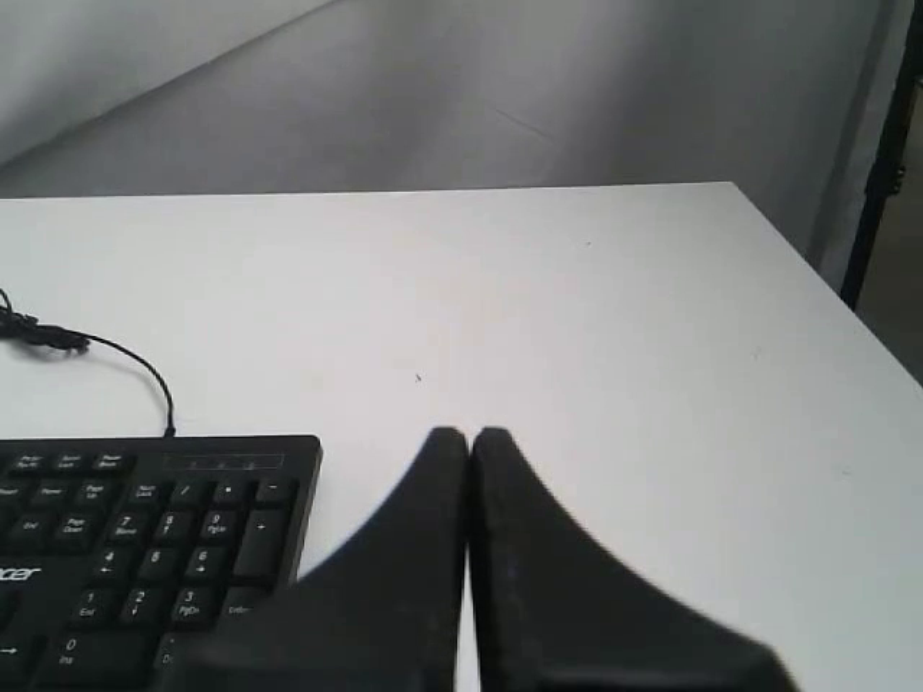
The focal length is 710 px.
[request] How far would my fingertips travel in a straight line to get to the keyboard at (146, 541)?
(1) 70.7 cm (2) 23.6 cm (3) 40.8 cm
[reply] (2) 23.6 cm
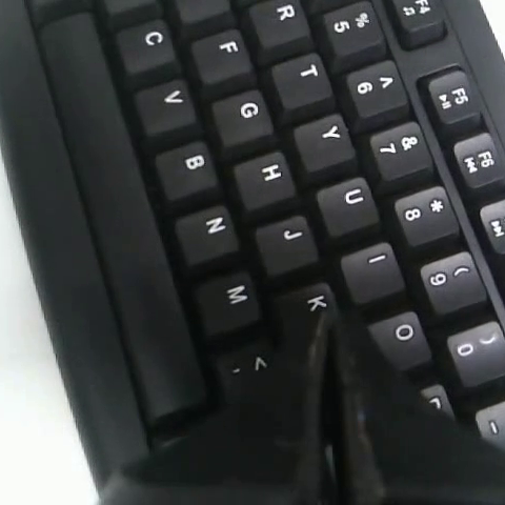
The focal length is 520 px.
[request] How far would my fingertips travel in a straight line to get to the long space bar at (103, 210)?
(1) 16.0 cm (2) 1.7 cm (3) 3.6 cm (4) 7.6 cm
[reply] (4) 7.6 cm
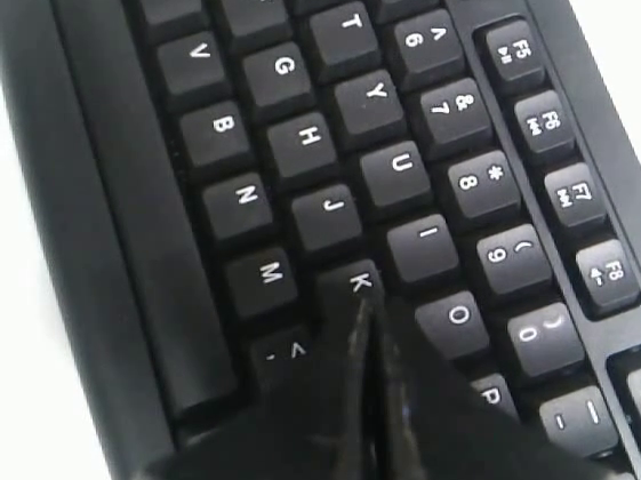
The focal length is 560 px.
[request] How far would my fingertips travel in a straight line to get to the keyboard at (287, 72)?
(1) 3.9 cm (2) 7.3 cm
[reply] (2) 7.3 cm
